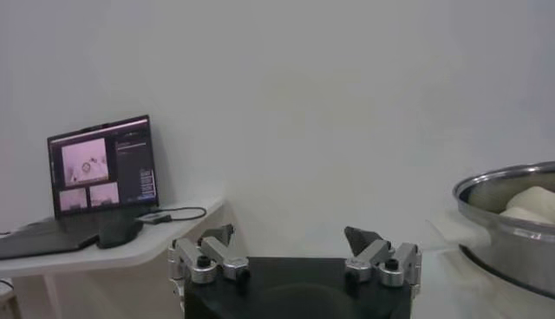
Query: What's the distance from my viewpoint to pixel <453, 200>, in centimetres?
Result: 66.1 cm.
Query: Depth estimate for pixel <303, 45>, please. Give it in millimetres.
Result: 690 mm.
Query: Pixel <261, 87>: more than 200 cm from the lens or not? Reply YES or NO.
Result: NO.
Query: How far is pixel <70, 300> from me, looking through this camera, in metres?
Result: 0.916 m.
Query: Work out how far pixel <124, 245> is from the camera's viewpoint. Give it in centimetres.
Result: 50.6 cm.
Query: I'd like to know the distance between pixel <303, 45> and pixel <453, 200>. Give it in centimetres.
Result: 51.0 cm.
